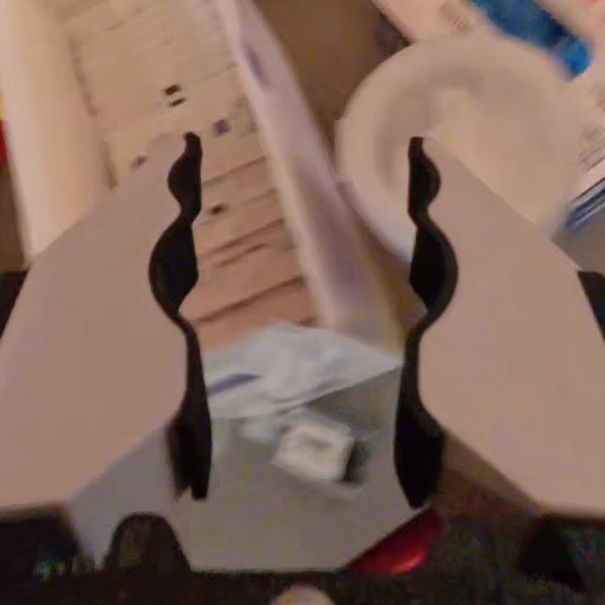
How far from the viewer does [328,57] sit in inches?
17.90

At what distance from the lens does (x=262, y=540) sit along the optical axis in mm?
426

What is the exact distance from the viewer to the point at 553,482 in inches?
2.70

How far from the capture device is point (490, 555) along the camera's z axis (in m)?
0.064

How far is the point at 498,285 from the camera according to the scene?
92 mm

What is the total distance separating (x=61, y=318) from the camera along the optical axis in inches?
3.40

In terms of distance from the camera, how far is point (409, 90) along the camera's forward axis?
21.1 cm

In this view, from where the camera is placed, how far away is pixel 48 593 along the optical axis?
0.188ft

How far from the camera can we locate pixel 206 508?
17.29 inches
